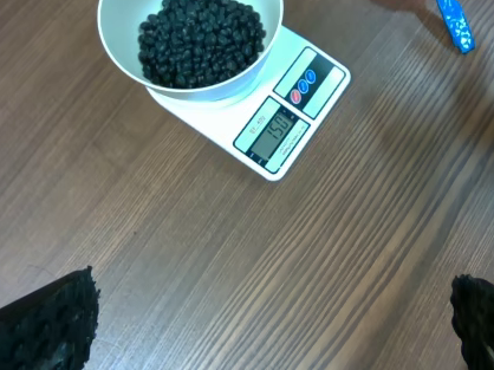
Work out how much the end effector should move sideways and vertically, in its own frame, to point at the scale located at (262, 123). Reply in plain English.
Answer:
To line the gripper up with the scale located at (262, 123) in its own frame, it should move 2.3 cm left and 7.3 cm down.
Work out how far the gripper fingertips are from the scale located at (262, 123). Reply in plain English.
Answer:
The separation between the fingertips and the scale measures 31.8 cm.
